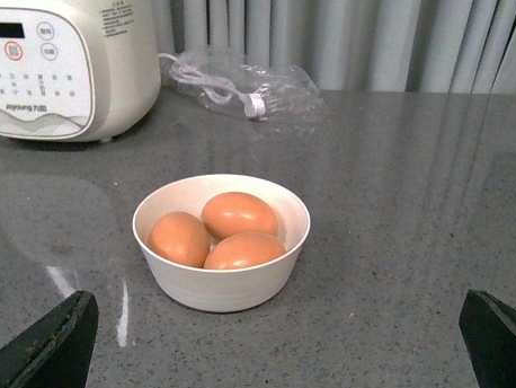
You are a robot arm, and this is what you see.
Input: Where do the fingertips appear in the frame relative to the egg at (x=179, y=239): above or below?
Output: below
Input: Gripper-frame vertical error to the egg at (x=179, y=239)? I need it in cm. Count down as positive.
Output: 9.7
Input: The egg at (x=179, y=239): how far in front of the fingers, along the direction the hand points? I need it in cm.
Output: 16.4
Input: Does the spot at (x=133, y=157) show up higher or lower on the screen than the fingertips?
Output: higher
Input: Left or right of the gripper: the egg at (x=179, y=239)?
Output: left
